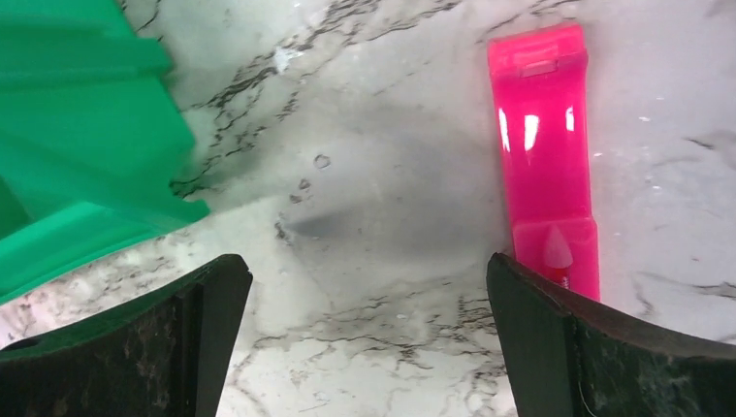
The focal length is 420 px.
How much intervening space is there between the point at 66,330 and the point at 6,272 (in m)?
0.102

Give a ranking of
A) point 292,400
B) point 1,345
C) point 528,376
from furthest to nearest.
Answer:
point 1,345
point 292,400
point 528,376

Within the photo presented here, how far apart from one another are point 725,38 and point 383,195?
109mm

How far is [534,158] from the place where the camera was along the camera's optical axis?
127 millimetres

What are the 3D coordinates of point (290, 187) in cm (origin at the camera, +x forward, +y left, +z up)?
(16.1, 2.9, 0.8)

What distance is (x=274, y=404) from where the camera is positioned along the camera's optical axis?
20.6 centimetres

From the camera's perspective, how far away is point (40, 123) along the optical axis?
0.105 meters

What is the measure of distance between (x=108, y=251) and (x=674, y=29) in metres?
0.199

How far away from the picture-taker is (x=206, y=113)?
0.159 meters

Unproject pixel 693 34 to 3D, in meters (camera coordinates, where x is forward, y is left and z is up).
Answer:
(0.112, -0.089, 0.048)

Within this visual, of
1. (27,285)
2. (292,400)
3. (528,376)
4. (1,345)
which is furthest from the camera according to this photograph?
(1,345)

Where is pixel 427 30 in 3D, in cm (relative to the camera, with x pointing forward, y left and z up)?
(12.9, -1.8, 5.5)

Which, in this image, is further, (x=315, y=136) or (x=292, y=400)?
(x=292, y=400)

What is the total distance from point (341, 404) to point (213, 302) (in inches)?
4.02

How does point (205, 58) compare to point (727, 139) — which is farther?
point (205, 58)

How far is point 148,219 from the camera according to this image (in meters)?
0.138

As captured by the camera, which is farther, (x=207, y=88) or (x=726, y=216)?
(x=207, y=88)

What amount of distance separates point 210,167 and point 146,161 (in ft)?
0.100

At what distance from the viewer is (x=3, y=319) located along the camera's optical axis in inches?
9.32

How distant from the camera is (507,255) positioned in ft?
0.484

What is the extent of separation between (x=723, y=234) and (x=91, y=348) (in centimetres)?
16.8

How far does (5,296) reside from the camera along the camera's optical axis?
6.82 inches

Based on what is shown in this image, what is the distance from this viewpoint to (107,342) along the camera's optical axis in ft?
0.251
